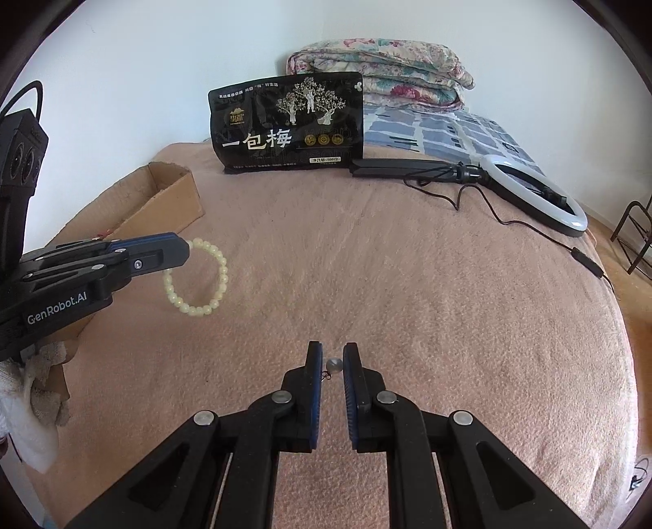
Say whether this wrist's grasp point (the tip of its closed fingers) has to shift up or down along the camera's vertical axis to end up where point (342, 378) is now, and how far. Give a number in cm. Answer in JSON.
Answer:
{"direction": "down", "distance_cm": 2.6}

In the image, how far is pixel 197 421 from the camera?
6.2cm

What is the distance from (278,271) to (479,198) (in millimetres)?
301

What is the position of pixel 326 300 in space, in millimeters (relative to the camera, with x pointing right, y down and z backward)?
(-1, 14, -196)

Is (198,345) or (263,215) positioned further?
(263,215)

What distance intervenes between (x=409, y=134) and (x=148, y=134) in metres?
0.67

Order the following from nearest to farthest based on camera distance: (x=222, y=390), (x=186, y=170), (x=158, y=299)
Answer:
(x=222, y=390)
(x=158, y=299)
(x=186, y=170)

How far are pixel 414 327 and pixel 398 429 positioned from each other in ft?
0.40

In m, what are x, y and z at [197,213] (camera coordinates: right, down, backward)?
(-0.166, -0.089, -0.280)

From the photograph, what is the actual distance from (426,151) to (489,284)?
384 millimetres

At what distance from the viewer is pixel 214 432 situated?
0.06 m

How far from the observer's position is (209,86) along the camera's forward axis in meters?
0.53

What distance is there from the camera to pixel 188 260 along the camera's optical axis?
0.23 m

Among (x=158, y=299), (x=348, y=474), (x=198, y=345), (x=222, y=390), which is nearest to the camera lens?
(x=348, y=474)

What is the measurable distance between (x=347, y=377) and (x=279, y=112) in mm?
360

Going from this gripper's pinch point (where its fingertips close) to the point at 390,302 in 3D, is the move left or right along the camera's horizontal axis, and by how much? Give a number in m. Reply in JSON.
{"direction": "right", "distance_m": 0.048}

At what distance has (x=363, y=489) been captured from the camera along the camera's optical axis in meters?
0.11

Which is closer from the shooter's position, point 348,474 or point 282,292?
point 348,474

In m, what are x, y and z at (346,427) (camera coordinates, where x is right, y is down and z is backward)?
(0.012, 0.088, -0.134)

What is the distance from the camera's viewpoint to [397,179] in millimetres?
329

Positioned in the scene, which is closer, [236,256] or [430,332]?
[430,332]

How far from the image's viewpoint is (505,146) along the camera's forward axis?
0.60 metres

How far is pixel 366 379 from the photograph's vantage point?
9.1 centimetres

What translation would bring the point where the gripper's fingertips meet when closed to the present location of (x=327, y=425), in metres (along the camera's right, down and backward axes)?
(-0.001, 0.050, -0.006)

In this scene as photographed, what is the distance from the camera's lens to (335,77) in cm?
25.6

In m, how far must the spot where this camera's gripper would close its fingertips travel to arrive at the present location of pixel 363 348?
0.05

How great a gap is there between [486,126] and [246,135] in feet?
3.49
